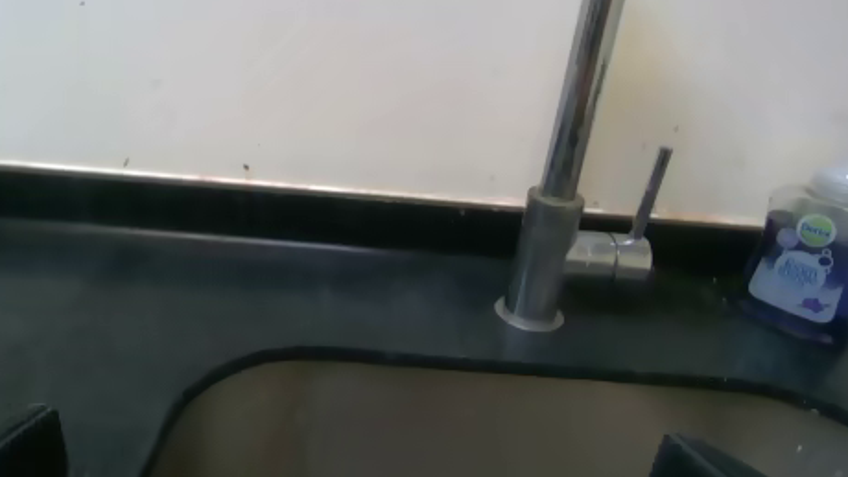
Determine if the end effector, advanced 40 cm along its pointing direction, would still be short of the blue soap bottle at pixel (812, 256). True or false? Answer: false
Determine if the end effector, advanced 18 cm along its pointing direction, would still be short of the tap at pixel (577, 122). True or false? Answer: true
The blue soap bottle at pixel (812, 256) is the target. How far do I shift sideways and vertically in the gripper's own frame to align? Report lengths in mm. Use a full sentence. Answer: The sideways and vertical offset from the gripper's axis to the blue soap bottle at pixel (812, 256) is 300 mm right and 124 mm down.
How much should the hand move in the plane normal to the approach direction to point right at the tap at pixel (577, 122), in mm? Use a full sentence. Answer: The sideways and vertical offset from the gripper's axis to the tap at pixel (577, 122) is 126 mm right and 32 mm down.
